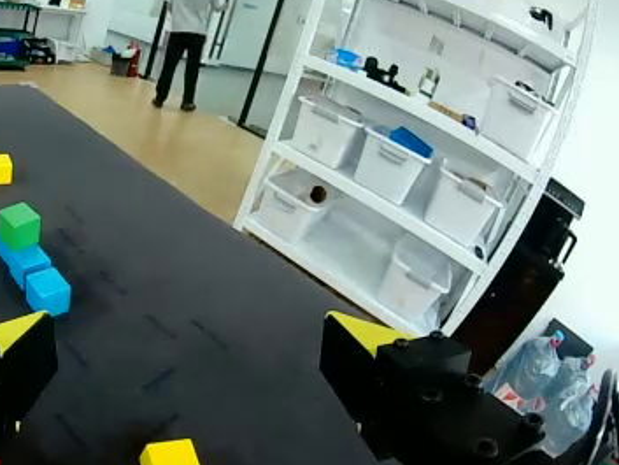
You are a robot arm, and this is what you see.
If you measured straight from pixel [139, 409] to pixel [176, 86] with a ruler, what would you get? Use m. Just the number.
Answer: 4.08
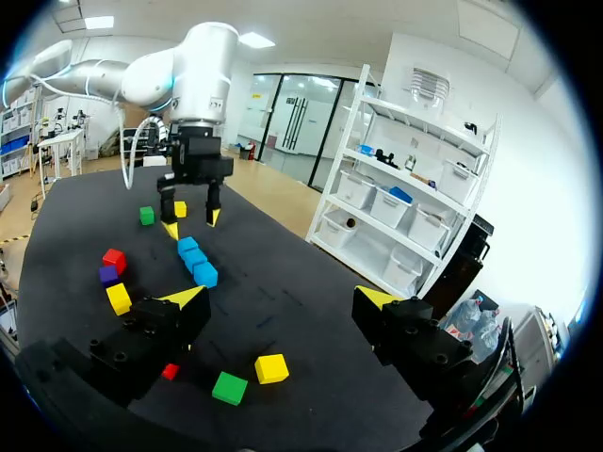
If you measured straight from pixel [176, 109] to pixel [222, 114] with a ruler, what would you get? Use m. Just the number.
Answer: 0.08
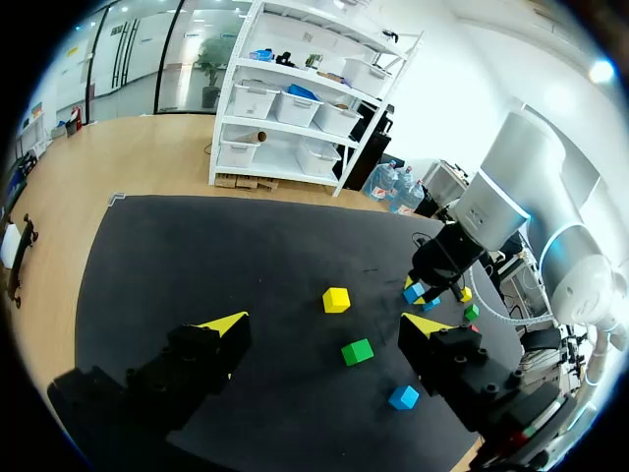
If you measured straight from pixel [276, 167] to pixel [305, 145] with a ruler, what would you get? Use m. Just the number.
Answer: 0.32
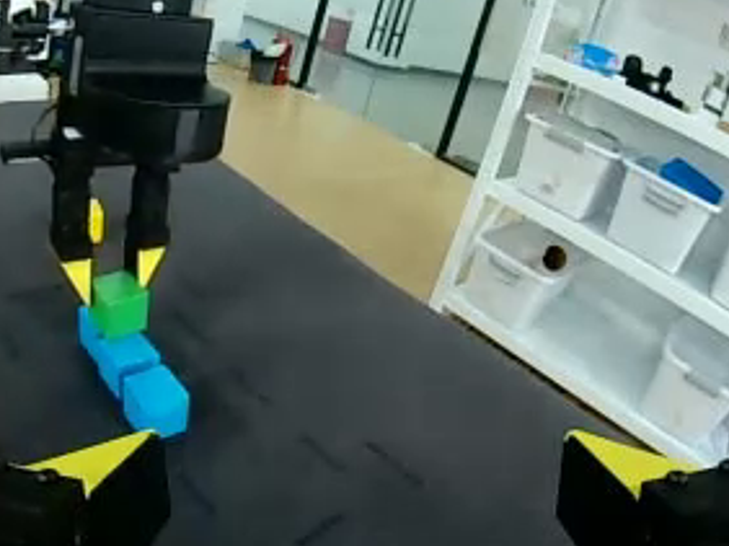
If you measured straight from pixel [510, 11] to pixel [60, 283] with a ruler, what would you get? Use m. Just the number.
Answer: 3.37
